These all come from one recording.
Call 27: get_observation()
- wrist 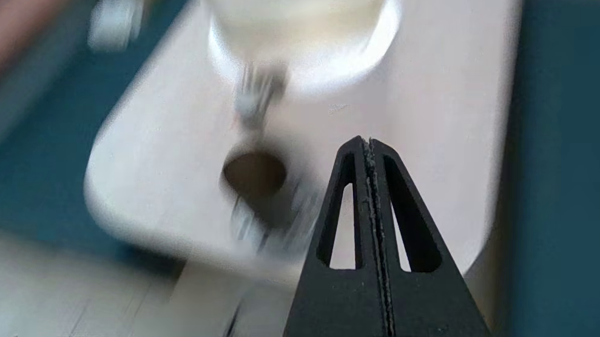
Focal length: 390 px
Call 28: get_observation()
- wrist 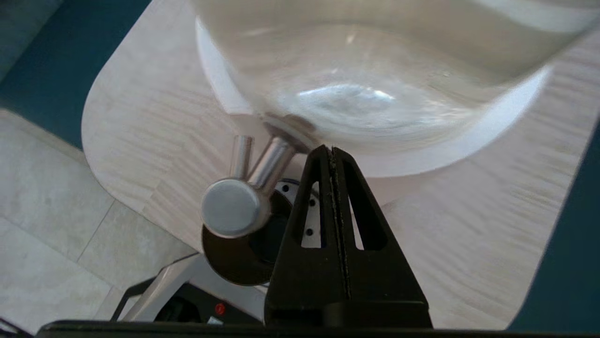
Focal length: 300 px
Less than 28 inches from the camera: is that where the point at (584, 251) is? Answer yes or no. Yes
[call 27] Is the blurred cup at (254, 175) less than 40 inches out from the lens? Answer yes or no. Yes
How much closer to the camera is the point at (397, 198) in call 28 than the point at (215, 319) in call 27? 33.1 inches
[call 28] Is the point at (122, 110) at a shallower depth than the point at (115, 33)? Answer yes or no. Yes
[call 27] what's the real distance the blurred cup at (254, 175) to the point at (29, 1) 44.4 inches
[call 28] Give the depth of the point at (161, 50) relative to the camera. 18.1 inches
